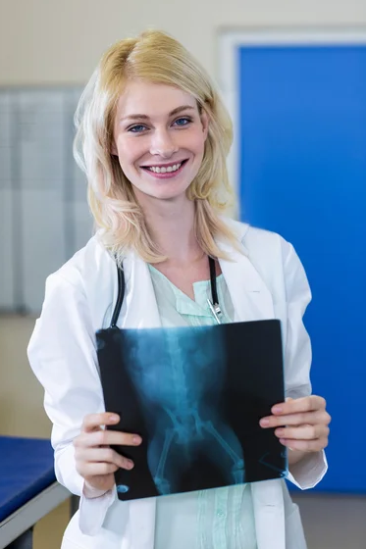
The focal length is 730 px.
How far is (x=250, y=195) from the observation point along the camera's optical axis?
129 inches

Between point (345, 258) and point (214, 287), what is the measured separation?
2.27 metres

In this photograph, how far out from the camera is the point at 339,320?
3298mm

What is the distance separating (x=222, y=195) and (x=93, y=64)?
2205 millimetres

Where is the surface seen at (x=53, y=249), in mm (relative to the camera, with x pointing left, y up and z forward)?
(590, 114, 3311)

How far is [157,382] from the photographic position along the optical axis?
1006 mm

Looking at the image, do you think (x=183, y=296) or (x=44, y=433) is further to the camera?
(x=44, y=433)

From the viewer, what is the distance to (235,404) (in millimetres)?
1026

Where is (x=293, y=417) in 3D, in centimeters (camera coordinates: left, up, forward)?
(-16, -20, 103)

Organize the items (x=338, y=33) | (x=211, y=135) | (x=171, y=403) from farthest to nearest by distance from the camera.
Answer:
(x=338, y=33), (x=211, y=135), (x=171, y=403)

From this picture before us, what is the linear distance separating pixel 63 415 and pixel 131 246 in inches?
10.8

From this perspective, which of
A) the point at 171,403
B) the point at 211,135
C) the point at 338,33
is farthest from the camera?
the point at 338,33

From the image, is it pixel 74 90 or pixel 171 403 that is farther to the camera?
pixel 74 90

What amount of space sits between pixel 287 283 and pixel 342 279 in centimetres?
219

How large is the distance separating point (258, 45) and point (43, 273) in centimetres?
141

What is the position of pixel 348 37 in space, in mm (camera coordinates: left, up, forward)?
(-732, 1046, 3200)

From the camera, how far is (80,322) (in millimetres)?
1048

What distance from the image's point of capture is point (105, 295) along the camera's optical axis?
1.08 metres

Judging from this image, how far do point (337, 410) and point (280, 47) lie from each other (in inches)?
65.2

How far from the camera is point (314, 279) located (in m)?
3.30

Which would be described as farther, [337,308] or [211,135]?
[337,308]

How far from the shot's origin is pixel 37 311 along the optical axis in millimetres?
3353

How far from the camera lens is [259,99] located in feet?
10.7
